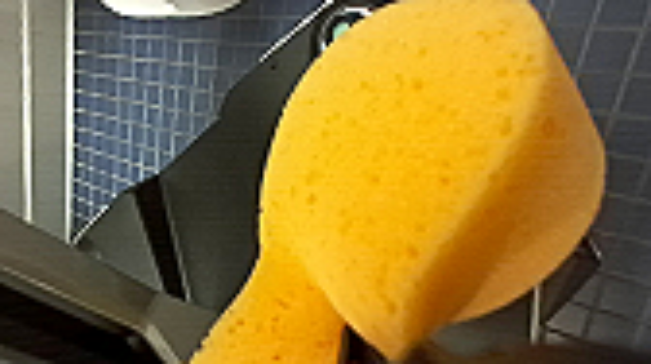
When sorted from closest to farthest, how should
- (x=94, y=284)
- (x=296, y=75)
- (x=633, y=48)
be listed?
(x=94, y=284), (x=296, y=75), (x=633, y=48)

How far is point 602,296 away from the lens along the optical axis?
46.0 centimetres

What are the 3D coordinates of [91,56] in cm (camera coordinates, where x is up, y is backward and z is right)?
(34.7, -90.5, -60.6)

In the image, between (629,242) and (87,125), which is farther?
(87,125)

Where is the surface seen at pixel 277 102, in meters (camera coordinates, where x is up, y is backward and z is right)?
(0.078, -0.321, -0.037)

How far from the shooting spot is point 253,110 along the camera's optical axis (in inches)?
13.22

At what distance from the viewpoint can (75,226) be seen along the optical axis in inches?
41.21

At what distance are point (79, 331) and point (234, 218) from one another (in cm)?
18.9

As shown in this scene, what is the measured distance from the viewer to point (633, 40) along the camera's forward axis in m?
0.405

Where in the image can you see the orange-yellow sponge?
(428, 183)

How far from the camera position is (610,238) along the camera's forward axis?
446 millimetres

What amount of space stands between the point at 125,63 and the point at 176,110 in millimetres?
216

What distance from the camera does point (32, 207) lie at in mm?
976

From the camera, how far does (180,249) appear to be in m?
0.464

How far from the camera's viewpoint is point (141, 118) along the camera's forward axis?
840 mm

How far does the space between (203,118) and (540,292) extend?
678 millimetres

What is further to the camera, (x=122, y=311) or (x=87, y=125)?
(x=87, y=125)

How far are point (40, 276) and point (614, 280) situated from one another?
0.629 metres
